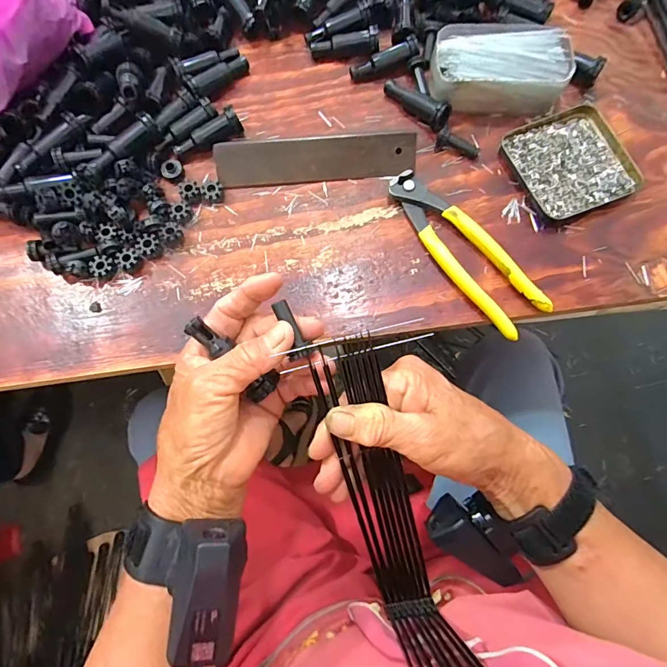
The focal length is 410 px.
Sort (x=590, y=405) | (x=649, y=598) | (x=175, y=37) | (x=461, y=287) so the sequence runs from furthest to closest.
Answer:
(x=590, y=405), (x=175, y=37), (x=461, y=287), (x=649, y=598)

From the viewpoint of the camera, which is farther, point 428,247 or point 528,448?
point 428,247

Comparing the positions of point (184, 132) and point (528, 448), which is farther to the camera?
point (184, 132)

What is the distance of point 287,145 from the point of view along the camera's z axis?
0.353 m

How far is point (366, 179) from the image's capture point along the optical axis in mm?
373

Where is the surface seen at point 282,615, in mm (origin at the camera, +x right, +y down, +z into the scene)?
(-48, 265, 387)

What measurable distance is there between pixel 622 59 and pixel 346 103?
270 millimetres

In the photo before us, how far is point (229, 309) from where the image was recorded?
0.870ft

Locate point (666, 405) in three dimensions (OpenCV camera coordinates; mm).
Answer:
(834, 182, 1034)

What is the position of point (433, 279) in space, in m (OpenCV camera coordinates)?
(0.085, -0.046, 0.350)

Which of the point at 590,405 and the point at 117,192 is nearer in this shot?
the point at 117,192

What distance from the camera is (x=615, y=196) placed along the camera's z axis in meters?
0.357

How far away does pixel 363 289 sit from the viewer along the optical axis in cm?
35.0

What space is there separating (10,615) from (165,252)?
3.464 feet

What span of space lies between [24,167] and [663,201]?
0.545m

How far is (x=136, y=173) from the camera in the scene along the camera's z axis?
0.359 metres

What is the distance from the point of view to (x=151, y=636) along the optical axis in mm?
228

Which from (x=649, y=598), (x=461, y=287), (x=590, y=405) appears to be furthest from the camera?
(x=590, y=405)

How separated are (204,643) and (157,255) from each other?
0.281 metres

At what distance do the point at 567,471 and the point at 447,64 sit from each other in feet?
1.128

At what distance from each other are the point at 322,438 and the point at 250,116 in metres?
0.314

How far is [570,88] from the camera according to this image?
391 millimetres

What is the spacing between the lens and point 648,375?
3.431 feet
